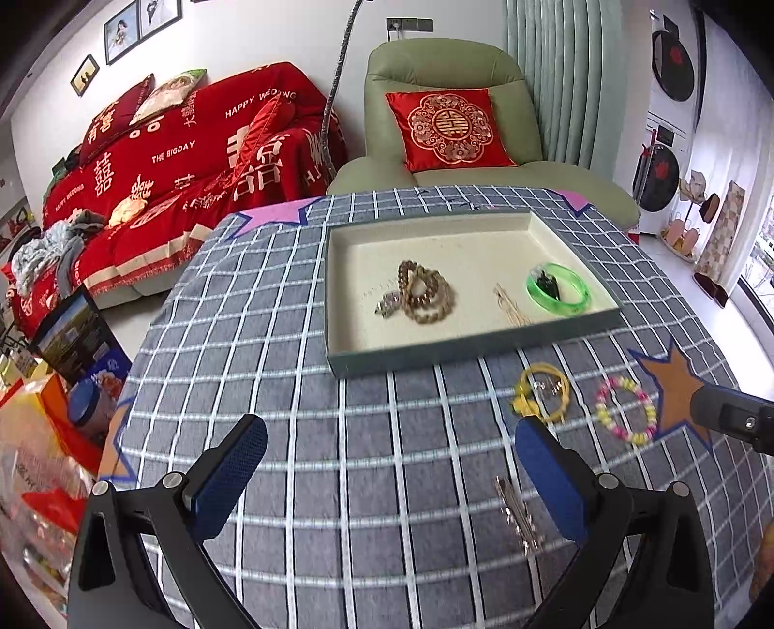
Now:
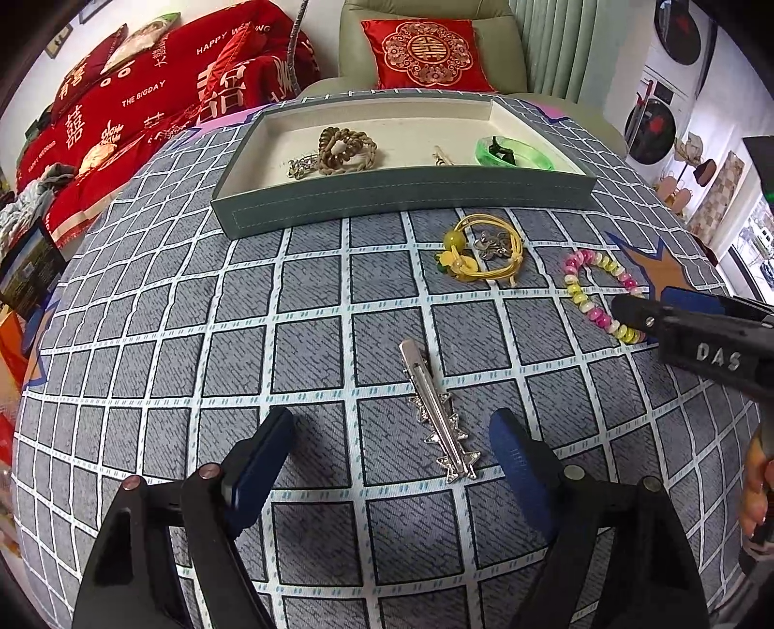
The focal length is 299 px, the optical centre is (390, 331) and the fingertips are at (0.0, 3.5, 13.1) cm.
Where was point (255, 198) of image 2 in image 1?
[367, 355]
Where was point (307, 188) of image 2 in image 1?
[414, 350]
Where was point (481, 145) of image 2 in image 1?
[530, 277]
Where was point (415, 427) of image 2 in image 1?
[506, 525]
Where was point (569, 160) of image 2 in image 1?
[600, 284]
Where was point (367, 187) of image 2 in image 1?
[458, 347]
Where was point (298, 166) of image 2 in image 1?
[385, 306]
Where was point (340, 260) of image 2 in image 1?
[442, 409]
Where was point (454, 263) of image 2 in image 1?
[524, 409]
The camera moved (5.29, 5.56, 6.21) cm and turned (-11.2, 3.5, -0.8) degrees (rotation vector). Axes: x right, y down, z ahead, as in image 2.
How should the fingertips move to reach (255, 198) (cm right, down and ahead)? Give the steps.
Match in image 1: (367, 355)
Lens distortion: too large to triangulate
Depth by eye: about 15.7 cm
Right of the camera: about -8.3 cm
Down from the camera: about -8.1 cm
Offset = (right, down, depth) - fingertips = (-8.3, -8.1, 15.7) - (0.0, 3.5, 13.1) = (-8.3, -11.6, 2.6) cm
Between the fingers? no
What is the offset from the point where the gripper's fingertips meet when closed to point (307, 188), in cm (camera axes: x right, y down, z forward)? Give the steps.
Match in image 1: (414, 350)
Lens distortion: too large to triangulate
Depth by eye: about 16.0 cm
Right of the camera: about -5.0 cm
Down from the camera: about -8.6 cm
Offset = (right, down, depth) - fingertips = (-5.0, -8.6, 16.0) - (0.0, 3.5, 13.1) = (-5.0, -12.1, 2.9) cm
Between the fingers? no
